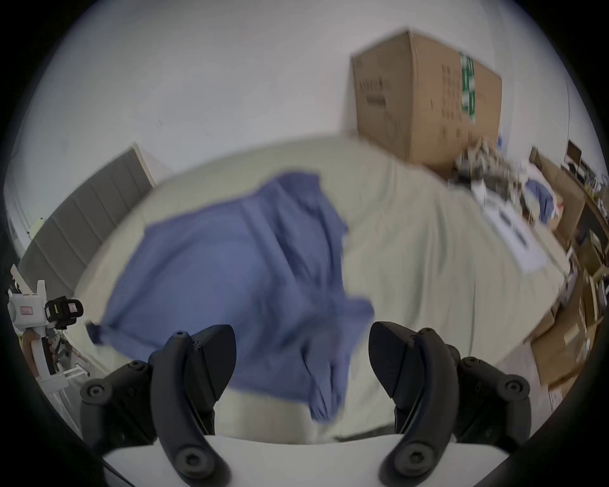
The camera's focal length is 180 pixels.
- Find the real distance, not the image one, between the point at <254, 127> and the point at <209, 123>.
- About 29.6 cm, straight-line.
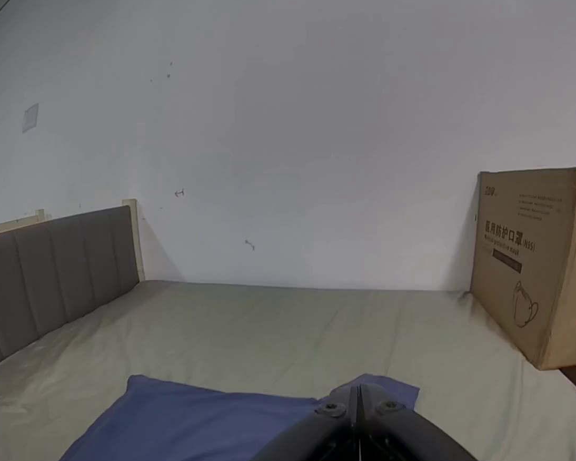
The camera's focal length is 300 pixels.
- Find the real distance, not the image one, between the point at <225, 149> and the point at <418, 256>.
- About 90.4 cm, straight-line.
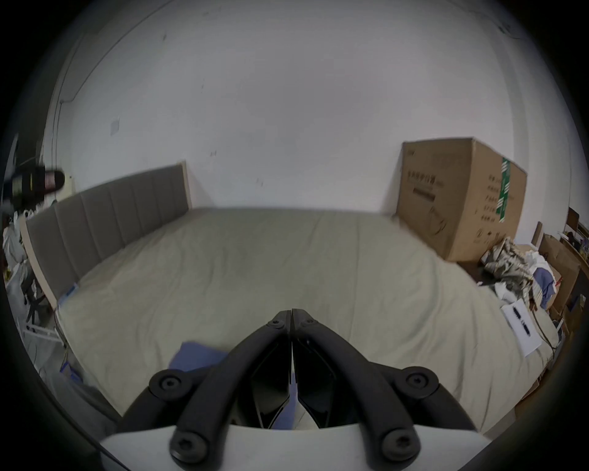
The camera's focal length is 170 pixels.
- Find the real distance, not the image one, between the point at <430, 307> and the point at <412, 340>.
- About 13.3 cm, straight-line.
